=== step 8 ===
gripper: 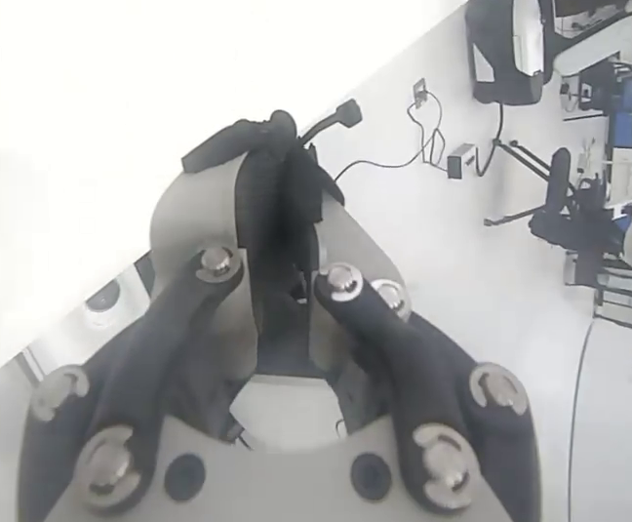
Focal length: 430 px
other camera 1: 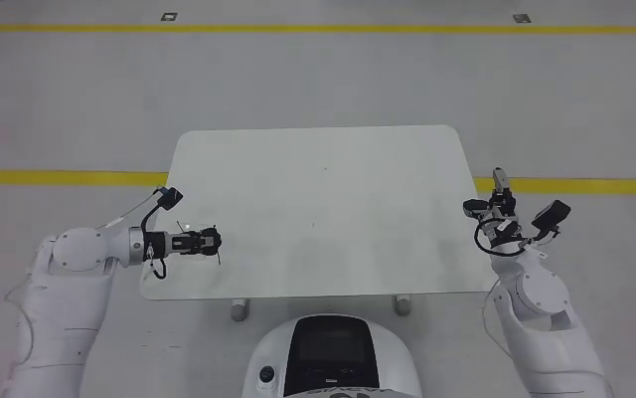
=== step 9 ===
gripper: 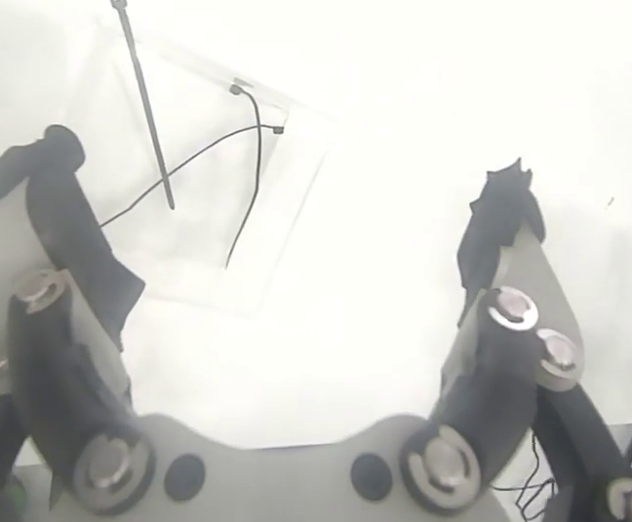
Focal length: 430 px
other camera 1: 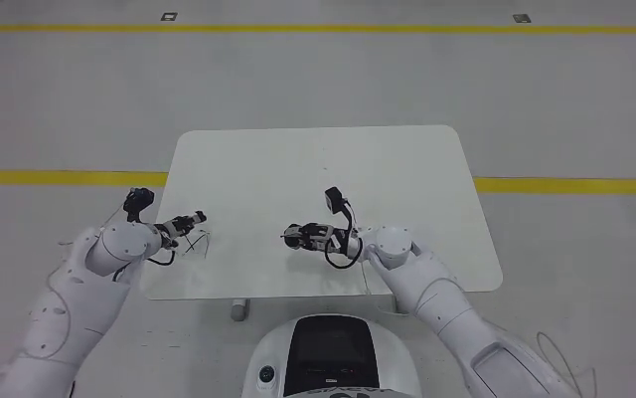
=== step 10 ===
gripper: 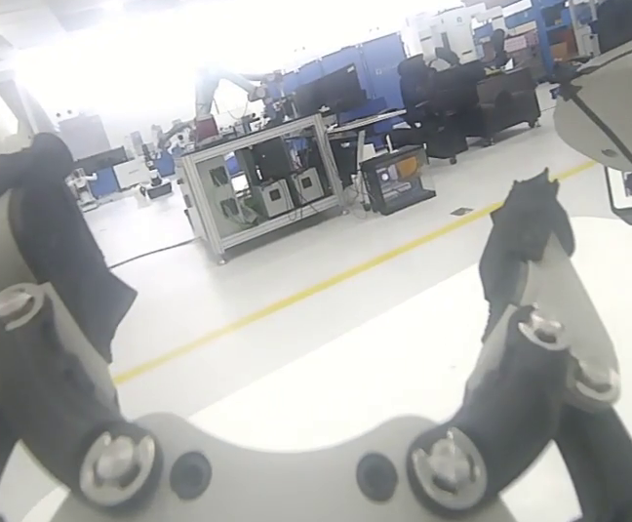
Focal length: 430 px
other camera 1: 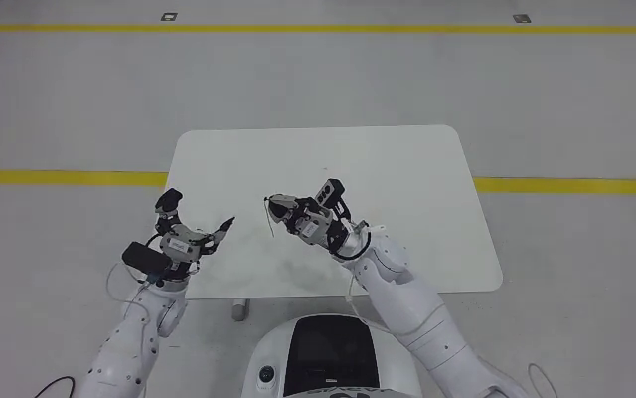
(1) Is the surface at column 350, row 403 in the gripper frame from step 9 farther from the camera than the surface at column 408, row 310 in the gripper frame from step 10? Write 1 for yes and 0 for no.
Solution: 0
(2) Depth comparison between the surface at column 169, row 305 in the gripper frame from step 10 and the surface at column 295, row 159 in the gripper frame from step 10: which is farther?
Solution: surface at column 295, row 159 in the gripper frame from step 10
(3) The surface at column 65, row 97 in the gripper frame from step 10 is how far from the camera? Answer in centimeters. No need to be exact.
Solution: 640
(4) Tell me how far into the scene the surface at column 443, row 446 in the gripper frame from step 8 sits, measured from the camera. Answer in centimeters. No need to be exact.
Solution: 7
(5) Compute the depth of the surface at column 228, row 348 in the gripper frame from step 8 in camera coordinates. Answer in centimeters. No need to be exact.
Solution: 10
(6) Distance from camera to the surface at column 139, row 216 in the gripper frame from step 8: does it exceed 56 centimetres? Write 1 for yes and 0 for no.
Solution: 0
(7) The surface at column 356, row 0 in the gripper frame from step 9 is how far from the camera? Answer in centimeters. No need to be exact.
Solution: 20
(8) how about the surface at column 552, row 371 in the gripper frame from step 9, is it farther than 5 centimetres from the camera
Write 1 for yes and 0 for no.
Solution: 1
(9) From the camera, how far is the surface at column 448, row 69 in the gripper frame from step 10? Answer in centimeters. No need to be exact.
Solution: 422
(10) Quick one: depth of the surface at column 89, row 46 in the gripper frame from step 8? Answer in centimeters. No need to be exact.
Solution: 22
